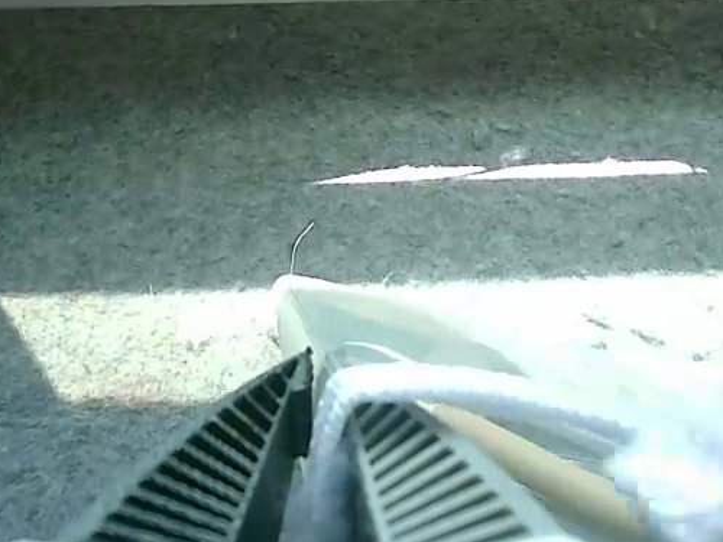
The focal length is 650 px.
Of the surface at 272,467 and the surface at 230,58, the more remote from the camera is the surface at 230,58.
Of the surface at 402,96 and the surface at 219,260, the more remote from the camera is the surface at 402,96.
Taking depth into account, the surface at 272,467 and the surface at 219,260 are 23.4 centimeters apart.
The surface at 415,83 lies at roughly 41.0 centimeters from the camera.
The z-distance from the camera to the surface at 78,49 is 42.0 centimeters.
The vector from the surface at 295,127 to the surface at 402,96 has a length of 7.0 centimeters.
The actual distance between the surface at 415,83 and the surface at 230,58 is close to 12.0 centimeters.
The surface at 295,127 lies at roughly 38.6 centimeters from the camera.
